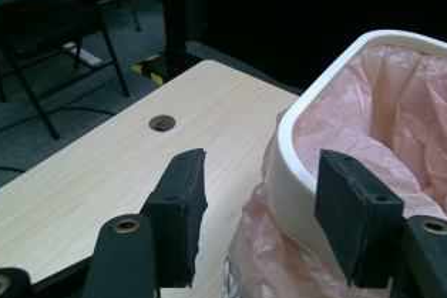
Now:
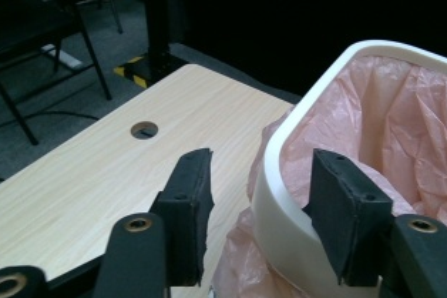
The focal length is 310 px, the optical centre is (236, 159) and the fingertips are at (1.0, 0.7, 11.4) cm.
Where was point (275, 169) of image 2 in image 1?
[288, 143]
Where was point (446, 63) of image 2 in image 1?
out of view
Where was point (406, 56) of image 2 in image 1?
[416, 45]
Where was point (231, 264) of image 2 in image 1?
[246, 234]
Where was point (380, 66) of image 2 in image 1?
[392, 55]
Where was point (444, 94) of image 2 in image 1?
out of view
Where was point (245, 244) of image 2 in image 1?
[259, 215]
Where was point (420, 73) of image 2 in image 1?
[430, 61]
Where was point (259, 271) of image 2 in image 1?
[272, 239]
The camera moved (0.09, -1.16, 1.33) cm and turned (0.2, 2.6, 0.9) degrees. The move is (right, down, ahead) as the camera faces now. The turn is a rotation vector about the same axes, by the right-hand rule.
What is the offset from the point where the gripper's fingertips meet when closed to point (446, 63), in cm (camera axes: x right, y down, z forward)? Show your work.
Same point in image 1: out of view, so can't triangulate
Depth by eye: about 19.8 cm
Right of the camera: about 13.6 cm
Down from the camera: about -6.2 cm
Offset = (right, down, depth) - fingertips = (13.6, -6.2, 19.8) - (1.0, 0.7, 11.4) = (12.6, -6.9, 8.4) cm
If I closed now, would that point be between the fingertips? no
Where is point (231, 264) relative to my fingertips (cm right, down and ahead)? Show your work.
Same point in image 1: (246, 234)
Lens distortion: small
With the camera's turn undone = (246, 234) rotated by (-0.2, -2.6, -0.9) degrees = (233, 235)
Shift in y = 235 - 264 = -29 px
Pixels from centre = 235 - 159 = 76 px
Depth = (focal length * move down - pixels from centre * move ahead) / shift = (310 * (-1.16) - 76 * 1.33) / (-29) = (-359.6 - 101.08) / (-29) = -460.68 / (-29) = 15.9 cm
Right of the camera = (x - centre x) * depth / focal length = (231 - 236) * 15.9 / 310 = -0.3 cm
Down from the camera = (y - centre y) * depth / focal length = (264 - 159) * 15.9 / 310 = 5.4 cm
Offset = (right, down, depth) - fingertips = (-0.3, 5.4, 15.9) - (1.0, 0.7, 11.4) = (-1.3, 4.7, 4.5) cm
If I closed now, would that point be between the fingertips? no
